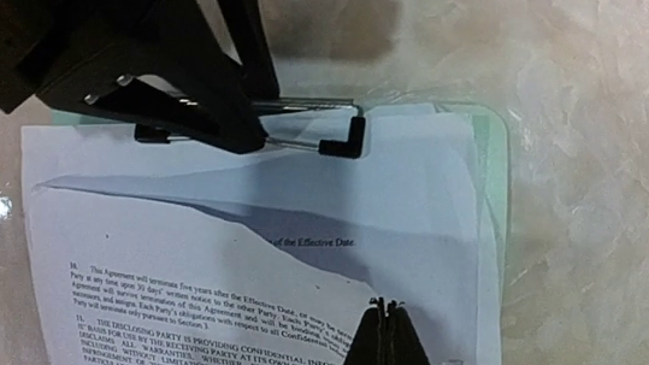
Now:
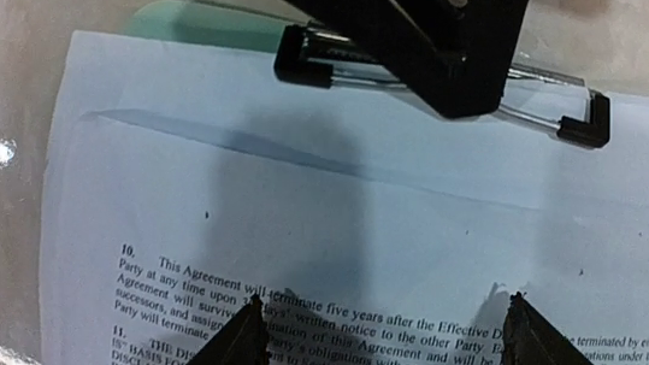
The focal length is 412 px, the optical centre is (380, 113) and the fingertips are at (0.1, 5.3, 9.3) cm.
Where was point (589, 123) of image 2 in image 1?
[346, 141]
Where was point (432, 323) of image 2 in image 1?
[239, 296]
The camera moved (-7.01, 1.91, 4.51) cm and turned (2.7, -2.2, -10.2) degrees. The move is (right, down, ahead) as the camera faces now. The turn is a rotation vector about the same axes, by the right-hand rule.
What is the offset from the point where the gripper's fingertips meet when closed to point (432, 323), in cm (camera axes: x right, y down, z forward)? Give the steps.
Match in image 1: (239, 296)
Lens distortion: too large to triangulate
Estimated depth ≈ 9.8 cm
Right of the camera ≈ 1.4 cm
Down from the camera ≈ 5.5 cm
Offset = (right, down, depth) - fingertips = (1.4, 5.5, 9.8) - (0.1, 5.3, 9.3) = (1.3, 0.2, 0.5) cm
Between the fingers? yes
